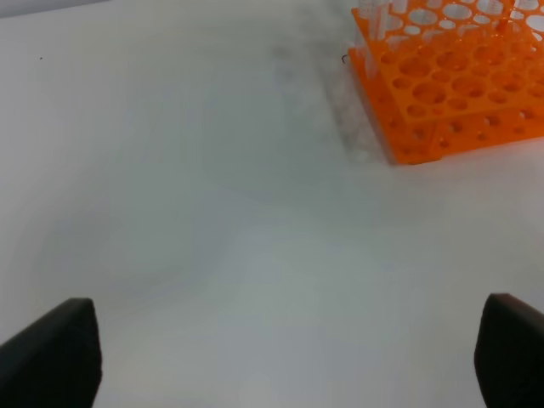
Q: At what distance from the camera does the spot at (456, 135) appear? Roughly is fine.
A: 17 inches
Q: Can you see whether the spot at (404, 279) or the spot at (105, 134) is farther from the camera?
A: the spot at (105, 134)
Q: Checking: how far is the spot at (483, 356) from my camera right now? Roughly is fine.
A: 5 inches
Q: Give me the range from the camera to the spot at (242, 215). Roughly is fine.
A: 16 inches
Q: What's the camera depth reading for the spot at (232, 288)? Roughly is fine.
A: 15 inches
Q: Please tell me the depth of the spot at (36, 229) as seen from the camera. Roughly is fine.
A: 16 inches
